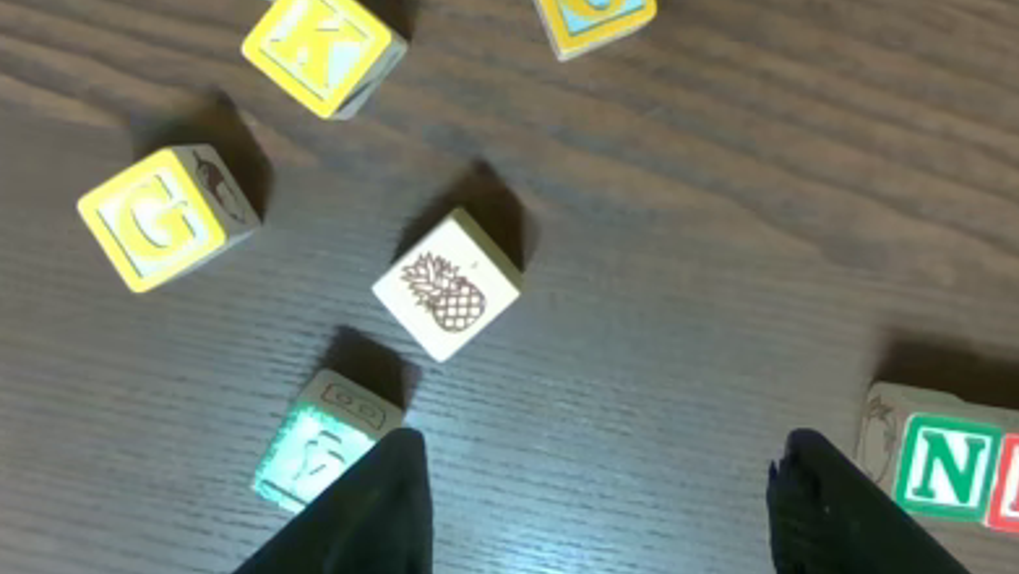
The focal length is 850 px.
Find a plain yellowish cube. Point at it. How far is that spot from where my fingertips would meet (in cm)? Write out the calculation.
Where the fingertips would meet: pixel (586, 478), depth ≈ 9.5 cm
Plain yellowish cube: pixel (319, 45), depth ≈ 22.7 cm
Forward = object depth - fingertip depth = 22.7 - 9.5 = 13.2 cm
Right of the fingertips ≈ -7.3 cm
Down from the fingertips ≈ -6.9 cm
Straight-line distance = √(forward² + right² + down²) = √(13.2² + (-7.3)² + (-6.9)²) = 16.6 cm
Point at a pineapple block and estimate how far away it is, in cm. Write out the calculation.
Location: (446, 285)
Edge pixels: (404, 327), (495, 246)
Size in the image = √((495 - 404)² + (327 - 246)²) = 122 px
Real size ≈ 3.3 cm
Depth = focal length × real size / size in the image = 850 × 3.3 / 122 = 23.0 cm
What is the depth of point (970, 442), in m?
0.247
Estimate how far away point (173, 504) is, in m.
0.263
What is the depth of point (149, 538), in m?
0.263
